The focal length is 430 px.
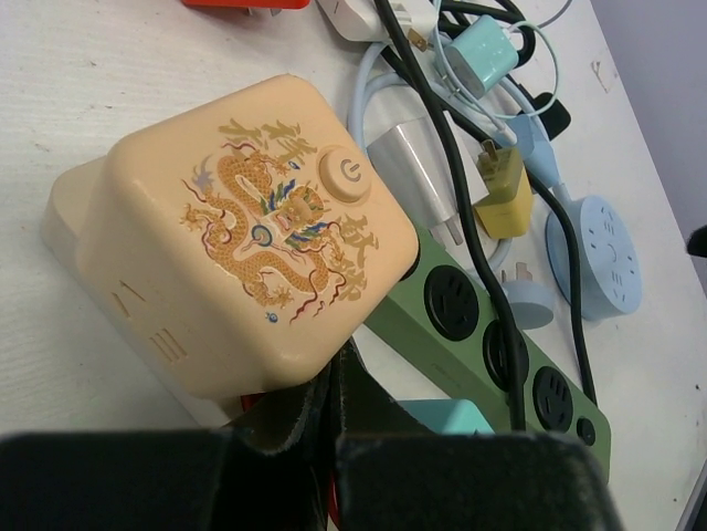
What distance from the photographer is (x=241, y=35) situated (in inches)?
8.07

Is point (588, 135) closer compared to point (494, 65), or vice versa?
point (494, 65)

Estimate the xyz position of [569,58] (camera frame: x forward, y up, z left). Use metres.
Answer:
(0.500, 0.247, -0.245)

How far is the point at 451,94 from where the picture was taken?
1.009ft

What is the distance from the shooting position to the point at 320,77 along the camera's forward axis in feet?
0.76

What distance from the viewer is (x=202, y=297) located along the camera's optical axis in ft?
0.27

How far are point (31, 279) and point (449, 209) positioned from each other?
184 mm

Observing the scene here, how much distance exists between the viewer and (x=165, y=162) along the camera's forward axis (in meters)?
0.08

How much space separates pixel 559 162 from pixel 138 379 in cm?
39.3

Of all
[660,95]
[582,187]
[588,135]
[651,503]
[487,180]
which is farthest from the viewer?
[660,95]

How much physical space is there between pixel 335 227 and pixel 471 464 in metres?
0.07

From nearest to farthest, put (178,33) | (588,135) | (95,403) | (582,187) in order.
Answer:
(95,403)
(178,33)
(582,187)
(588,135)

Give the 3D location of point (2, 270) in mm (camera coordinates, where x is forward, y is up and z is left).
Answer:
(124, 0, 105)

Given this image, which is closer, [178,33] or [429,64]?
[178,33]

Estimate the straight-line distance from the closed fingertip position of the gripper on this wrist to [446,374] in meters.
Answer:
0.09

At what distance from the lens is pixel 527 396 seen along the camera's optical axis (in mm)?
221

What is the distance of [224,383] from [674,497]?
433mm

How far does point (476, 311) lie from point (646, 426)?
0.27m

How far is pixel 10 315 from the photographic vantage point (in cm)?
12.3

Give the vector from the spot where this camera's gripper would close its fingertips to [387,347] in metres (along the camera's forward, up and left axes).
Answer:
(0.061, -0.014, -0.021)

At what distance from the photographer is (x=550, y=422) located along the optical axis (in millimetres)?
223

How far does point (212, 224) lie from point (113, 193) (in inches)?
0.71

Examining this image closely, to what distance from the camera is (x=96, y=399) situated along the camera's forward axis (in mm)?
131

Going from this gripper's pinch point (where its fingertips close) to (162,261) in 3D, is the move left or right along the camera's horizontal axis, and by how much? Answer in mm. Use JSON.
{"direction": "left", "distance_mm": 29}

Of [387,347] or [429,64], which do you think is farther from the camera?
[429,64]

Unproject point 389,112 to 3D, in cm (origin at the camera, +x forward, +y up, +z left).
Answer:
(26.6, 9.7, -1.8)

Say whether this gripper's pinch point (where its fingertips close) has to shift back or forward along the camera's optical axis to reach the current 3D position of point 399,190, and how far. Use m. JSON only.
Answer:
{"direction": "forward", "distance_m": 0.092}
